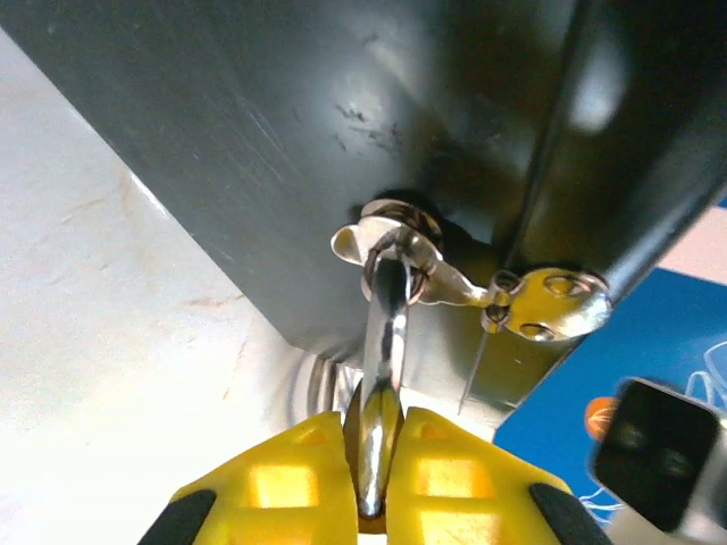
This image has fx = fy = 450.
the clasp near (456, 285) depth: 79 millimetres
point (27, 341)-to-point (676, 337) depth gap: 529 millimetres
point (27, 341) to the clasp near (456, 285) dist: 73 millimetres
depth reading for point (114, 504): 108 millimetres
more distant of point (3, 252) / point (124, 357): point (124, 357)
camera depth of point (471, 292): 80 millimetres
